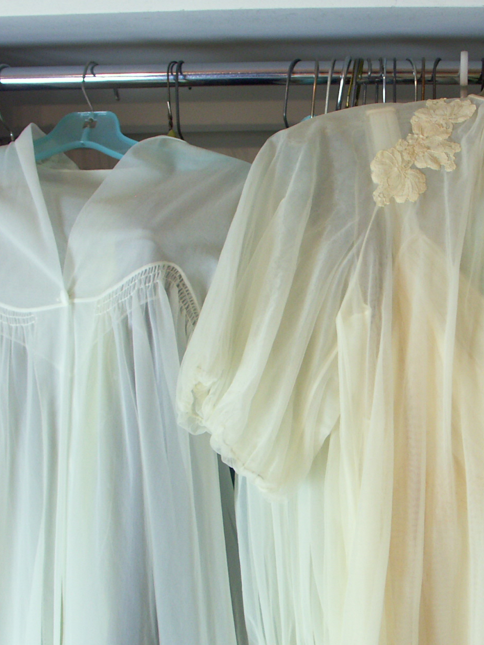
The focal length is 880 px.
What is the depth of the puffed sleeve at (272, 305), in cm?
93.0
